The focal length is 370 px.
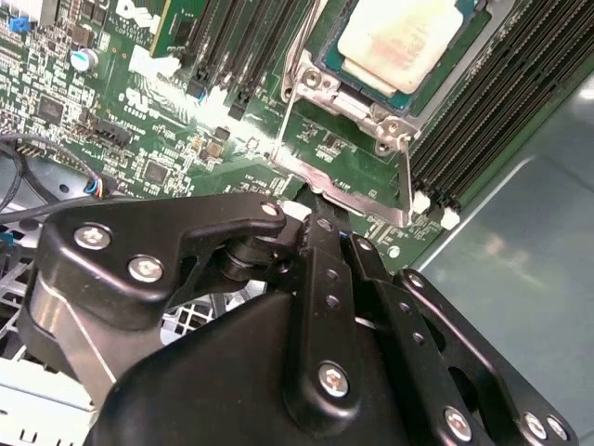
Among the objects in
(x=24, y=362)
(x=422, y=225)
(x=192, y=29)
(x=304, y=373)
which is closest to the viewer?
(x=304, y=373)

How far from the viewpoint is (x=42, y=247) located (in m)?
0.066

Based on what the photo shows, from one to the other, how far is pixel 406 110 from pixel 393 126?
0.010m

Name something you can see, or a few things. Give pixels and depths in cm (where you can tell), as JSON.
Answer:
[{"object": "thin silver wire lever", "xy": [282, 130]}, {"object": "thin silver metal cpu cover", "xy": [317, 179], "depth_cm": 15.6}]

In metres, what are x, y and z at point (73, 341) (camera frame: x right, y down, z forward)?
(-0.040, 0.021, 0.065)

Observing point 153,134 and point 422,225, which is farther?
point 422,225

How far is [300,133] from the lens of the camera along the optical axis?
0.624 ft

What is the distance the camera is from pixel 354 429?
2.46 inches

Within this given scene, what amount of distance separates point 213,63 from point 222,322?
135 millimetres

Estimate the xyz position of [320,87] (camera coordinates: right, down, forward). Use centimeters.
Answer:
(1.2, -6.3, 17.4)

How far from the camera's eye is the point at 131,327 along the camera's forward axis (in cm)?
6.7

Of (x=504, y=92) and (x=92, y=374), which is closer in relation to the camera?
(x=92, y=374)

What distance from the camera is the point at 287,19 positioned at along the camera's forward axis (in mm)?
160

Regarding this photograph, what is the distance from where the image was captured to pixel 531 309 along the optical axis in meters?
0.151

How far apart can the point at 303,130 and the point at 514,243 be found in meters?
0.116

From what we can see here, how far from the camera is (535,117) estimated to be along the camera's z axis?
0.599 feet

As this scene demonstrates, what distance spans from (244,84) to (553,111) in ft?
0.504

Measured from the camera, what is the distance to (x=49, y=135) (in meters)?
0.192
